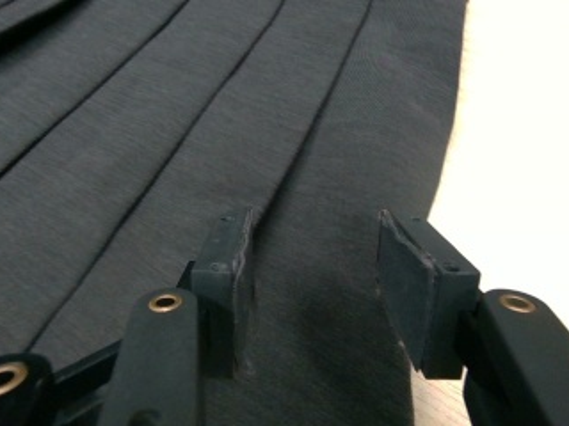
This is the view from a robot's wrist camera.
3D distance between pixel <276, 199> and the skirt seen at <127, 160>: 7 centimetres.
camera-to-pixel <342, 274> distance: 12 centimetres.
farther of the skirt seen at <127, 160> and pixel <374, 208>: The skirt seen at <127, 160>.
